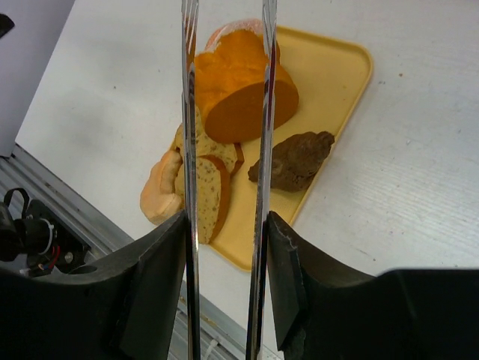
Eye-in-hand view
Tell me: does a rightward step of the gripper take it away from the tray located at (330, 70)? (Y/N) N
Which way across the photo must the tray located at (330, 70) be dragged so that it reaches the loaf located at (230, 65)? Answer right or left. left
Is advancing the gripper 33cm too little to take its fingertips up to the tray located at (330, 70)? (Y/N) N
